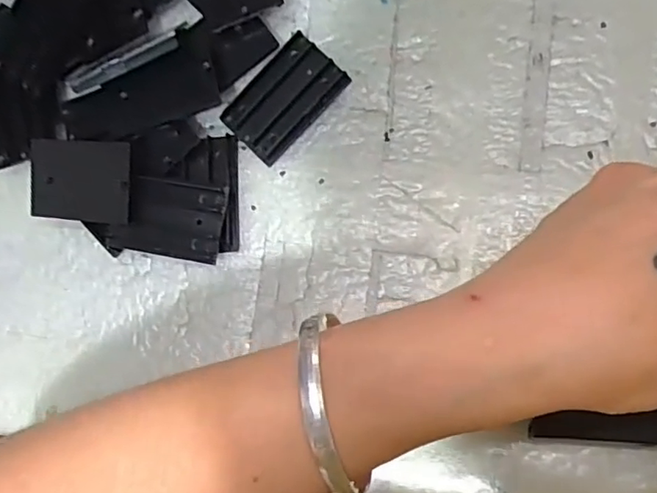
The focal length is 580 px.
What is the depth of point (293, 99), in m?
0.27
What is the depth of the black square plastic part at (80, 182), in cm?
26.9
